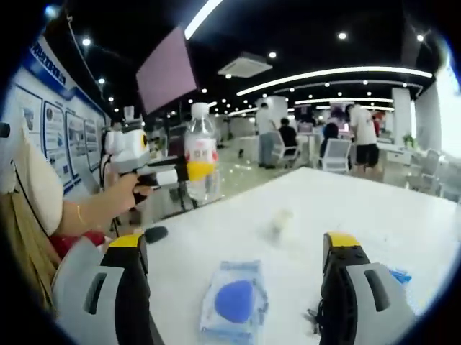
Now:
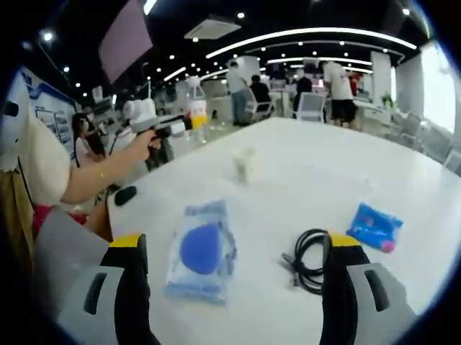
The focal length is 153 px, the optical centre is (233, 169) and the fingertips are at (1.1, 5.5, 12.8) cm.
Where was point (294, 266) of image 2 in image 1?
[316, 318]
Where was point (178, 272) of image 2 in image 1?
[212, 320]
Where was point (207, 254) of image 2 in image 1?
[241, 306]
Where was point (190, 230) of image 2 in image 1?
[225, 284]
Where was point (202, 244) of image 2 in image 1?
[236, 297]
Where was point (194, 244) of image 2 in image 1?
[229, 297]
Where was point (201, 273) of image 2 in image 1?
[234, 322]
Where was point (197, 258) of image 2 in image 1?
[231, 309]
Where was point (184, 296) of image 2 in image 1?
[217, 340]
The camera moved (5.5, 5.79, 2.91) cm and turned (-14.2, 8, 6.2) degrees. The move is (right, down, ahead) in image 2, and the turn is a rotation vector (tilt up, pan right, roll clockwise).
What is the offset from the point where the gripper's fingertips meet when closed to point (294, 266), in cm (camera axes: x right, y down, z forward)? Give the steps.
In image 1: (316, 318)
Lens distortion: too large to triangulate
Depth by eye ≈ 19.1 cm
Right of the camera ≈ 9.5 cm
Down from the camera ≈ 15.2 cm
From the fingertips = (right, down, depth) - fingertips = (9.5, 15.2, 19.1) - (1.1, 5.5, 12.8) = (8.4, 9.7, 6.3) cm
Between the fingers? no
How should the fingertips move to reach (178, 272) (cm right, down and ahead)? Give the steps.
In image 1: (212, 320)
Lens distortion: too large to triangulate
Depth by eye ≈ 20.6 cm
Right of the camera ≈ -9.5 cm
Down from the camera ≈ 17.8 cm
From the fingertips = (right, down, depth) - fingertips = (-9.5, 17.8, 20.6) - (1.1, 5.5, 12.8) = (-10.6, 12.3, 7.8) cm
Between the fingers? no
